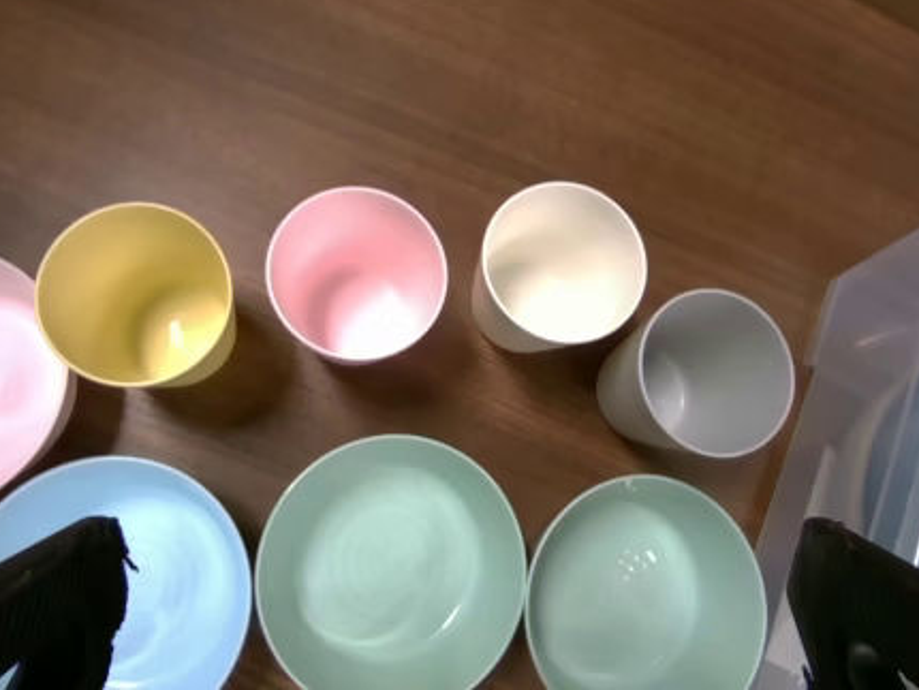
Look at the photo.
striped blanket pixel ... can't see any striped blanket
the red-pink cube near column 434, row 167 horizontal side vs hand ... can't see any red-pink cube
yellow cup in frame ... true
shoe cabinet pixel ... no shoe cabinet visible
